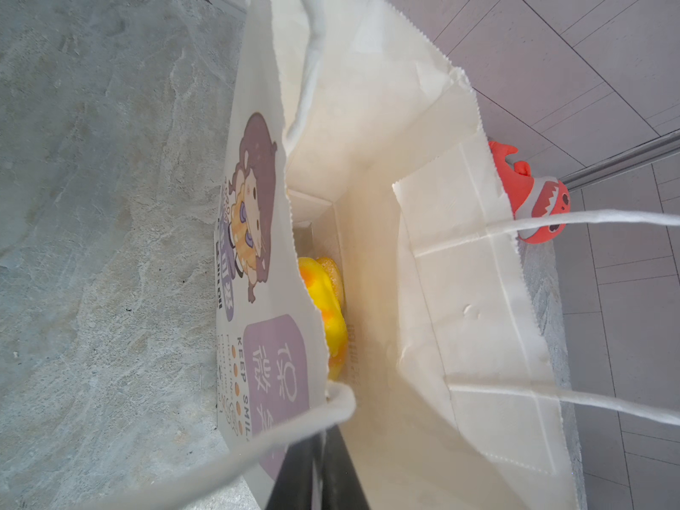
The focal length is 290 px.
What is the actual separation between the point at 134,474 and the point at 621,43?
0.87 m

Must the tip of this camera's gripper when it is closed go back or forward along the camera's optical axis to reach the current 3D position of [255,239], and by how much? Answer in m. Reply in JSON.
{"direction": "forward", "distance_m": 0.031}

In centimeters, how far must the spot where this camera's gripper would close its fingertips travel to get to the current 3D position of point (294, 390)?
1.5

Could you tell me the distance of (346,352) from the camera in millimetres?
295

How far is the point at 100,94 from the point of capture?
0.30 m

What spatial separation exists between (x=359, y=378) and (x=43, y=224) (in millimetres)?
335

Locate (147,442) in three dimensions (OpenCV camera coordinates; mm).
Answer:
(-187, 170, 256)

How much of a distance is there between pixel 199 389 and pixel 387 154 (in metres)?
0.29

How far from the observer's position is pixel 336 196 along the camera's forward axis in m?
0.30

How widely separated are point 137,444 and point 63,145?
0.29m

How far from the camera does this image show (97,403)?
0.24 meters

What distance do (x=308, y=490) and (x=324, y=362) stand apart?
0.100 feet

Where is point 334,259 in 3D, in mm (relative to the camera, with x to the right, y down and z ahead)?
(-7, 5, 318)

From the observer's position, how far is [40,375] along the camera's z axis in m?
0.23

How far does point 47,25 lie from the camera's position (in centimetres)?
28.6

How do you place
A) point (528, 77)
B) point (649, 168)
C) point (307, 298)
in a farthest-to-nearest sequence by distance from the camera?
point (649, 168)
point (528, 77)
point (307, 298)

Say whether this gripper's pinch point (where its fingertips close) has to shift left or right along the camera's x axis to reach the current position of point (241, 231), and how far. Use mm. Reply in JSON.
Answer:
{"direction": "left", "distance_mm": 42}

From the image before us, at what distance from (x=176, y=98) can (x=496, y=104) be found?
0.62 metres

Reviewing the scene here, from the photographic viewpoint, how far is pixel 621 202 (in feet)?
2.50

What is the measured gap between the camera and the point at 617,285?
73.1 centimetres

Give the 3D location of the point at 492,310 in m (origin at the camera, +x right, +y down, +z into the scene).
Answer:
(0.095, 0.033, 0.186)

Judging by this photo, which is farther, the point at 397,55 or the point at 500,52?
the point at 500,52

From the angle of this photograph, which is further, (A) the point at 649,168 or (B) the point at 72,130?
(A) the point at 649,168

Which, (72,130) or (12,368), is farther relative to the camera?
(72,130)

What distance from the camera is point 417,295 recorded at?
23.0cm

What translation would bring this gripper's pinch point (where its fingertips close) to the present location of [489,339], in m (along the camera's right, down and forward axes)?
(0.101, -0.004, 0.093)

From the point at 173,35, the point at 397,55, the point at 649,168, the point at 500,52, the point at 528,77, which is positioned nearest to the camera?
the point at 397,55
